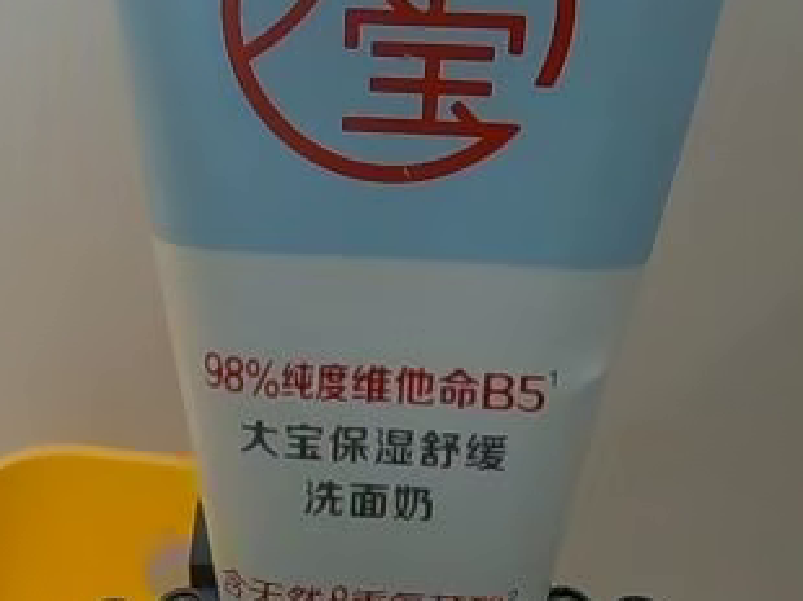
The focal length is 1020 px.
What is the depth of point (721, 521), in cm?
45.4
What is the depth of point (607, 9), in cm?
8.3
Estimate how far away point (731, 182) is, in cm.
40.0
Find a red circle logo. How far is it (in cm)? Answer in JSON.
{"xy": [431, 42], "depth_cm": 8.5}
